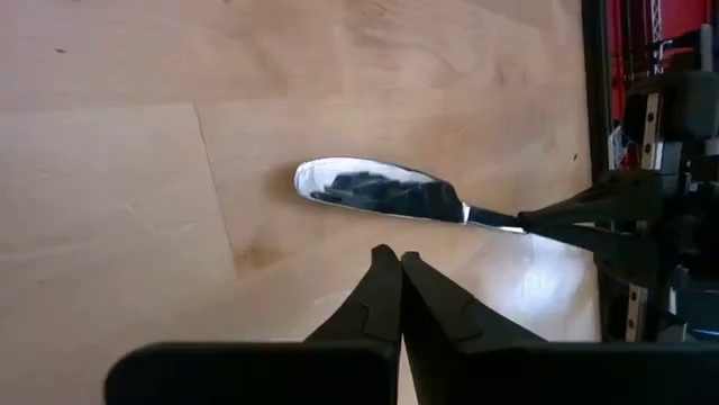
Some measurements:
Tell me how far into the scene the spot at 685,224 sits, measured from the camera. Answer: 8.6 in
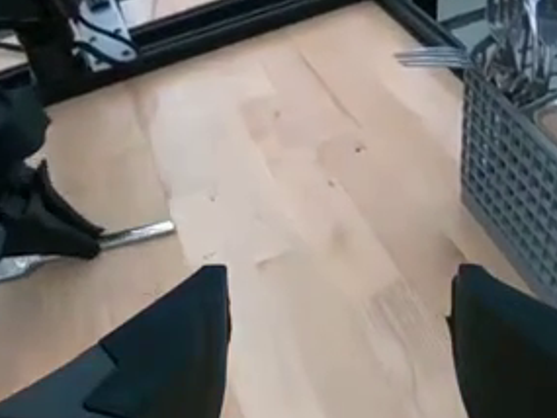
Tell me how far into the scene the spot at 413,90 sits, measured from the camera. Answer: 23.8 in
